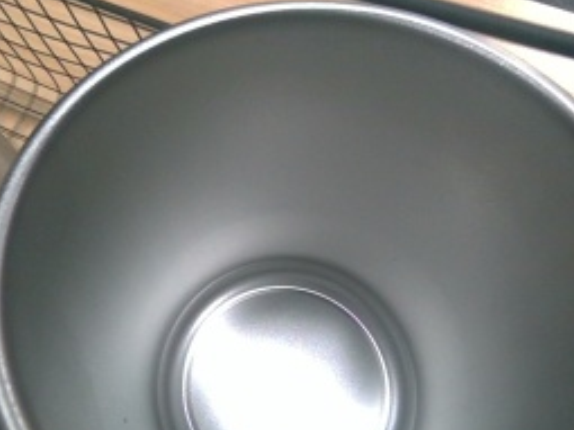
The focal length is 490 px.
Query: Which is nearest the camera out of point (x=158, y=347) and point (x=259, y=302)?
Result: Point (x=158, y=347).
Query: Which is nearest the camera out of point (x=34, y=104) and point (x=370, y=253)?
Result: Point (x=370, y=253).
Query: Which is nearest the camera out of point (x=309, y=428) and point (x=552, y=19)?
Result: Point (x=309, y=428).
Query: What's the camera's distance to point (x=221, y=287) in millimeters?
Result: 126 mm.
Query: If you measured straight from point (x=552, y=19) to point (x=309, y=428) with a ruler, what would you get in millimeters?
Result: 227 mm.
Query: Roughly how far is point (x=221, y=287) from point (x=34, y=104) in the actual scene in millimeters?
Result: 155 mm.
